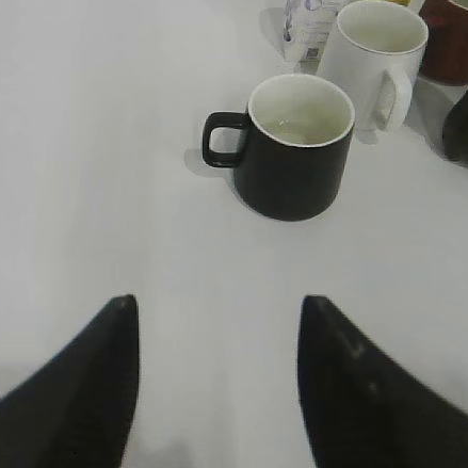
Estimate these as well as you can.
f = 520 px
tool tip to the black cup - 268 millimetres.
